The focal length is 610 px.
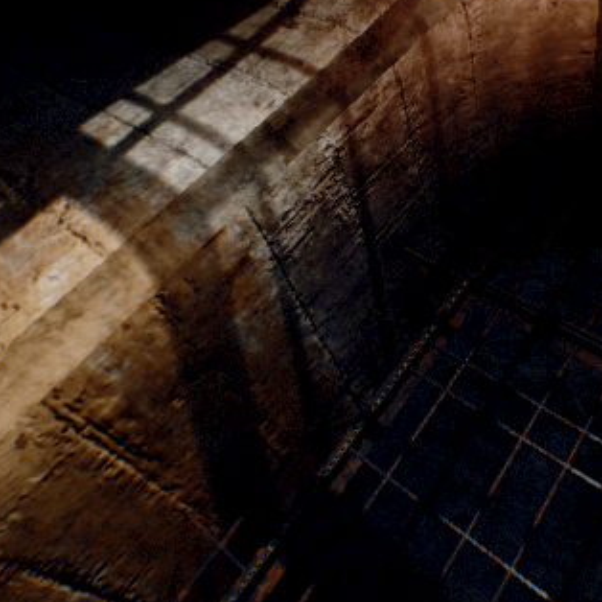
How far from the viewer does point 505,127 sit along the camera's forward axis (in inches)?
92.2

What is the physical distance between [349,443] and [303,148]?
995mm

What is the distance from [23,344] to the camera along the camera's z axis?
1576 mm

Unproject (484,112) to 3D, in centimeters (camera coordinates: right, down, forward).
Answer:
(72, -74, 224)

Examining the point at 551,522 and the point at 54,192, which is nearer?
the point at 54,192

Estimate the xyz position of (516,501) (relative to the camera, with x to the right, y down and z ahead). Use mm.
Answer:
(1843, 1648, 5318)

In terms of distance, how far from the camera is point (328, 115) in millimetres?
1812

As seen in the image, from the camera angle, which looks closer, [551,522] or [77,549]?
[77,549]

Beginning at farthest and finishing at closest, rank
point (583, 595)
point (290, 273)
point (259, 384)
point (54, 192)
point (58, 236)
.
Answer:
point (583, 595)
point (259, 384)
point (290, 273)
point (54, 192)
point (58, 236)

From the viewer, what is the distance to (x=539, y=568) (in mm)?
4809

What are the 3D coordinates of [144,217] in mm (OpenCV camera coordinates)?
(-398, -233, 1695)

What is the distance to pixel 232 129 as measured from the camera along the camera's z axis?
1787 millimetres

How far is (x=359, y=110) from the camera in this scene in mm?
1886

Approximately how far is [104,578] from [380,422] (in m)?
0.91

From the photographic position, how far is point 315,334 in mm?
2304

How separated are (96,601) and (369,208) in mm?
1427

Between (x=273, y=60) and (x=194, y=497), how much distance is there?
1435mm

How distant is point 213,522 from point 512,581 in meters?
3.47

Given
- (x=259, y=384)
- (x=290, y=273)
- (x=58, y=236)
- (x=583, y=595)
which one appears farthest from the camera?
(x=583, y=595)

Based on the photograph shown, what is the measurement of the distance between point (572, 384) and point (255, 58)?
12.6 ft

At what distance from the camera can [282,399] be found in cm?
235

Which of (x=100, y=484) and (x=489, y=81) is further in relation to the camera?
(x=489, y=81)

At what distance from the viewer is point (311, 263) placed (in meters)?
2.08
